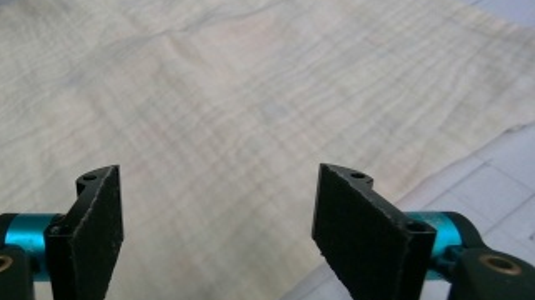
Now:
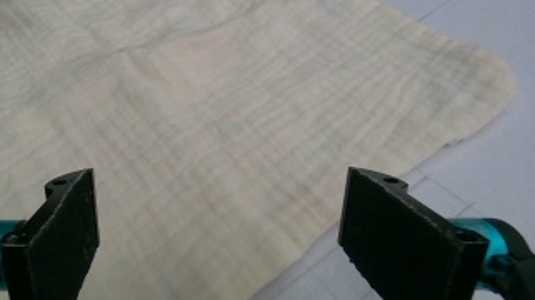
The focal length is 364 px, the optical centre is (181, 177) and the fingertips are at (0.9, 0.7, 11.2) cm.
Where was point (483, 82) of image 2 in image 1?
out of view
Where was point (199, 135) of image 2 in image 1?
[242, 117]
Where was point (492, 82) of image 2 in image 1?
out of view
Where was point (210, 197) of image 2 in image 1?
[257, 178]
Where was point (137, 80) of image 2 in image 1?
[178, 63]
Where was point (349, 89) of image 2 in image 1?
[399, 73]
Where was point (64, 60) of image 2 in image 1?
[102, 45]
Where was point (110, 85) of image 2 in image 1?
[151, 68]
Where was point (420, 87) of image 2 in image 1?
[477, 71]
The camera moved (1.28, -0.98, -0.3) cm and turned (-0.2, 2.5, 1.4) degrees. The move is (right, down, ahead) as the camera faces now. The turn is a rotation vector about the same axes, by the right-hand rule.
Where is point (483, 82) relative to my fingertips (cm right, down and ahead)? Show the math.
In image 1: out of view, so can't triangulate
Estimated depth ≈ 18.4 cm
Right of the camera ≈ 15.5 cm
Down from the camera ≈ -4.9 cm
Offset = (right, down, depth) - fingertips = (15.5, -4.9, 18.4) - (0.9, 0.7, 11.2) = (14.6, -5.6, 7.2) cm
Is that point where the fingertips would close? no
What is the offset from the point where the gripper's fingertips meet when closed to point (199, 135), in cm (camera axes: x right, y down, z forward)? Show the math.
In image 1: (242, 117)
Lens distortion: small
With the camera's turn undone = (242, 117) rotated by (0.2, -2.5, -1.4) degrees = (224, 115)
Shift in x = 224 - 199 = 25 px
Pixels from centre = 224 - 181 = 43 px
Depth = (focal length × move right - pixels from centre × move ahead) / shift = (364 × 1.28 - 43 × (-0.3)) / 25 = (465.92 - (-12.9)) / 25 = 478.82 / 25 = 19.2 cm
Right of the camera = (x - centre x) × depth / focal length = (199 - 181) × 19.2 / 364 = 0.9 cm
Down from the camera = (y - centre y) × depth / focal length = (135 - 177) × 19.2 / 364 = -2.2 cm
Offset = (right, down, depth) - fingertips = (0.9, -2.2, 19.2) - (0.9, 0.7, 11.2) = (0.0, -2.9, 8.0) cm
Is that point where the fingertips would close? no
